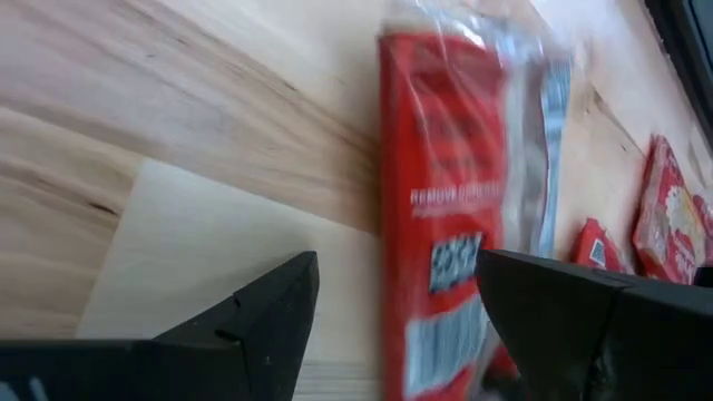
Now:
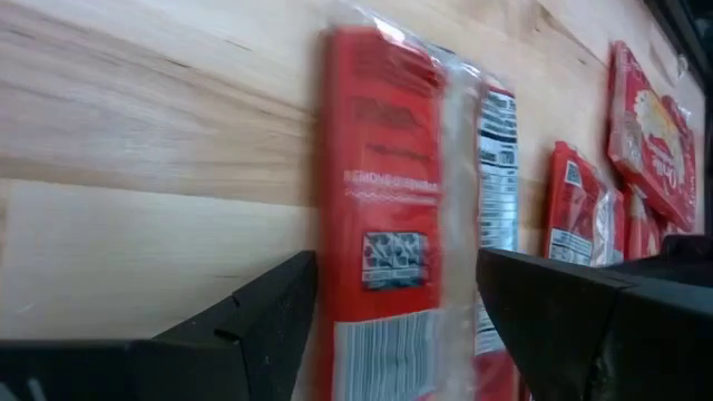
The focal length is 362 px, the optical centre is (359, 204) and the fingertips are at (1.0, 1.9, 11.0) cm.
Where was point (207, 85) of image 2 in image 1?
[306, 107]
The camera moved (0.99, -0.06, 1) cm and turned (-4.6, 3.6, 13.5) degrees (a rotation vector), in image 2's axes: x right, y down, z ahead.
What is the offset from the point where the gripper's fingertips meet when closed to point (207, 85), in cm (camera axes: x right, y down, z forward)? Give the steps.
Same point in image 1: (306, 107)
Lens distortion: small
Corrected for the turn = (306, 107) rotated by (4.6, -3.6, -13.5) degrees = (256, 92)
Disparity in x = 256 - 207 = 49 px
Pixels from centre = 256 - 359 = -103 px
Depth = (focal length * move right - pixels from centre * move ahead) / disparity = (362 * 0.99 - (-103) * 1) / 49 = (358.38 - (-103)) / 49 = 461.38 / 49 = 9.4 cm
Right of the camera = (x - centre x) * depth / focal length = (207 - 359) * 9.4 / 362 = -3.9 cm
Down from the camera = (y - centre y) * depth / focal length = (85 - 204) * 9.4 / 362 = -3.1 cm
From the fingertips = (right, down, depth) - fingertips = (-3.9, -3.1, 9.4) - (1.0, 1.9, 11.0) = (-4.9, -5.0, -1.6) cm
Is that point where the fingertips would close? no
